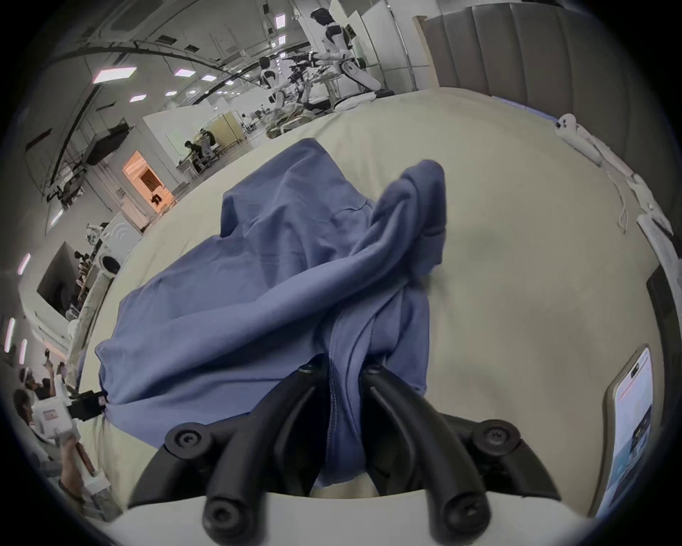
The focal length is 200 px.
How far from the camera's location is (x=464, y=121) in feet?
0.807

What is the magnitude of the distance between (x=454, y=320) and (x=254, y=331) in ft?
0.364

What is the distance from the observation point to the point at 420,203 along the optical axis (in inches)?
3.63

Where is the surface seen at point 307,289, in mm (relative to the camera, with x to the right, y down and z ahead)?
(-18, 8, 106)

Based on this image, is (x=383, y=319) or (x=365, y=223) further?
(x=365, y=223)

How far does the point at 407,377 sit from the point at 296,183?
17.7 cm

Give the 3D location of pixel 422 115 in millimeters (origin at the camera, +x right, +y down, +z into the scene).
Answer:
(167, -321, 307)

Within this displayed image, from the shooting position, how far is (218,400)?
0.337ft

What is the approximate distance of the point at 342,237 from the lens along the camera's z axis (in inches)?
5.66

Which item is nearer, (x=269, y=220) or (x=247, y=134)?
(x=269, y=220)

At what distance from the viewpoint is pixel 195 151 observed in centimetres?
461.1

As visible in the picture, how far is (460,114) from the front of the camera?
0.880 ft

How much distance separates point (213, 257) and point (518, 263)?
11.11 inches

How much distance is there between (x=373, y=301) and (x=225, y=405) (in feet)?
0.387

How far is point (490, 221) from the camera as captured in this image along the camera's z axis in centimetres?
12.2

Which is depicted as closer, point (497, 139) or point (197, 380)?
point (197, 380)

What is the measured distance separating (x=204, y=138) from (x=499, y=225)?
7.641m

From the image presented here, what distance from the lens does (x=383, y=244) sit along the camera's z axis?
0.101 metres

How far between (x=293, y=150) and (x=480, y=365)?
0.274 m

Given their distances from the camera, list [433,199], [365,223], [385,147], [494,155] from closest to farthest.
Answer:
[433,199] < [365,223] < [494,155] < [385,147]

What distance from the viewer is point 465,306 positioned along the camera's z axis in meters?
0.096

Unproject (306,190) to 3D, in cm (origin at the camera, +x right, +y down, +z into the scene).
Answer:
(-3.2, -7.5, 17.3)

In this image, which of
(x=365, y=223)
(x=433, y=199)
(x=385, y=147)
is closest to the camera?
(x=433, y=199)
